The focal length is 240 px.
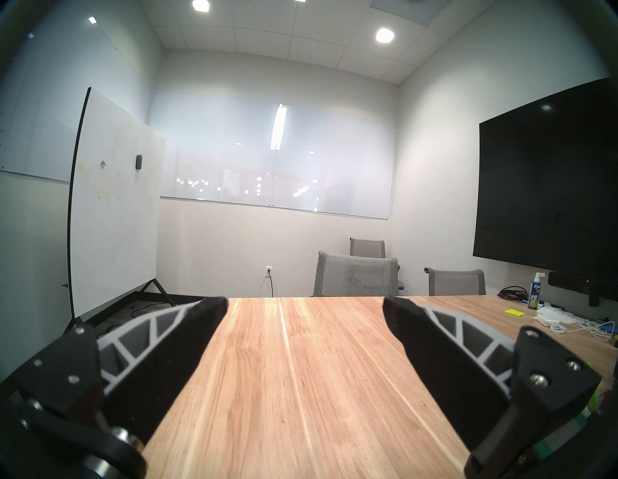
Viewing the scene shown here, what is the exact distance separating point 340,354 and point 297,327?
0.576ft

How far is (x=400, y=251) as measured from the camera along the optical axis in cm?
265.0

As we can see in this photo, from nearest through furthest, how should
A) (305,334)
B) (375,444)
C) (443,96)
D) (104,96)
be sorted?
(375,444), (305,334), (104,96), (443,96)

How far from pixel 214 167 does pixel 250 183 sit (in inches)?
17.28

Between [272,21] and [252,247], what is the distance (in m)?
2.35

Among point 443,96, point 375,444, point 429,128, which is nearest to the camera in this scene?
point 375,444

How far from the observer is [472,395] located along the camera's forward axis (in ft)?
0.19

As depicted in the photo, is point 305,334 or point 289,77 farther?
point 289,77

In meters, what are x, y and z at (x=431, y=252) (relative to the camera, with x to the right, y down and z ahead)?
(1.162, 0.140, 2.142)

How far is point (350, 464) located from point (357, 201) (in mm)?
2762

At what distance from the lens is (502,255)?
4.239ft

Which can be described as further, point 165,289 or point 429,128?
point 165,289

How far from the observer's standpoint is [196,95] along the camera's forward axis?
8.123ft

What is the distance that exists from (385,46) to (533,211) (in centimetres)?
220.6

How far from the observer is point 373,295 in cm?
124.9

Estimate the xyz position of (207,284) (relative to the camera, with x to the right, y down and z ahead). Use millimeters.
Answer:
(-1158, 537, 2641)

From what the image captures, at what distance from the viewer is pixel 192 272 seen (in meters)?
2.60

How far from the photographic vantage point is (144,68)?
2.04 meters

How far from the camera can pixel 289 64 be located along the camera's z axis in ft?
8.60

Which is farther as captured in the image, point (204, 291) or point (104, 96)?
point (204, 291)

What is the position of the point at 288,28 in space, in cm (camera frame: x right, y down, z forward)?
(-19.6, -211.2, 207.7)

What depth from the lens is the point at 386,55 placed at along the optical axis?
2.32 m

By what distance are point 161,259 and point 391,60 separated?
345.7 cm
